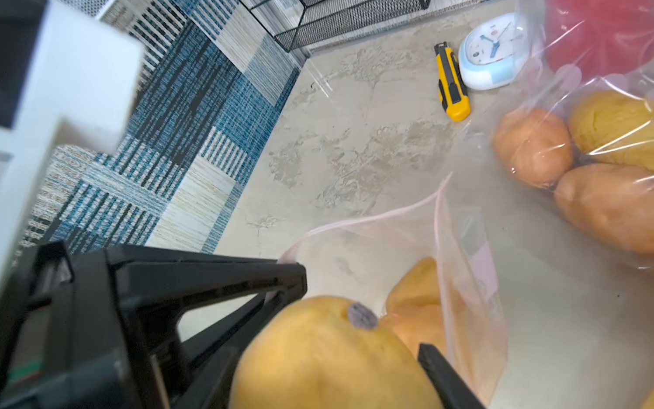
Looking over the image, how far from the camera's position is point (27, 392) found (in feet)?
0.21

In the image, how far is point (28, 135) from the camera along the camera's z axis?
0.226 feet

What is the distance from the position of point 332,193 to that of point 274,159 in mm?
200

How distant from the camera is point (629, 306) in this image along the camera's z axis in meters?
0.24

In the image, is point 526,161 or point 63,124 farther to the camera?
point 526,161

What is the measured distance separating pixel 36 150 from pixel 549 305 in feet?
1.17

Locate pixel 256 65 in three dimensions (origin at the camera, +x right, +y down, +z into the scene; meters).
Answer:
(-0.171, -0.316, 0.712)

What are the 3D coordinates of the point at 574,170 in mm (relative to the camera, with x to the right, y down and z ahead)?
(225, -29, 266)

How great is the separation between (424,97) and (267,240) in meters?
0.35

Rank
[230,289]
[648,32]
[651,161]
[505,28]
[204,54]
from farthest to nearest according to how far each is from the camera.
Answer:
[204,54] → [505,28] → [648,32] → [651,161] → [230,289]

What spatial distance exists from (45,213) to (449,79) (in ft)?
2.17

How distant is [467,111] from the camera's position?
16.09 inches

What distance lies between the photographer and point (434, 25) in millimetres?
540

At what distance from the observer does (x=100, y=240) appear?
0.53 m

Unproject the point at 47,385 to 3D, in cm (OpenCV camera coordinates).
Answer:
(-6.1, 3.7, 6.5)

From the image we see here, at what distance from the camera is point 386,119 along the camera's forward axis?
0.50 meters

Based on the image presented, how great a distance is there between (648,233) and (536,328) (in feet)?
0.37

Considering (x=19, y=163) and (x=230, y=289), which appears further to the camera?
(x=230, y=289)

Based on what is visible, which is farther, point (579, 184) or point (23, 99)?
point (579, 184)

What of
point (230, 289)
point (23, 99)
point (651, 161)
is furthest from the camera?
point (651, 161)

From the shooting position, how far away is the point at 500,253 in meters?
0.32

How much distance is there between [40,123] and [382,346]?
100 mm

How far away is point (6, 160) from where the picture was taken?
0.07m
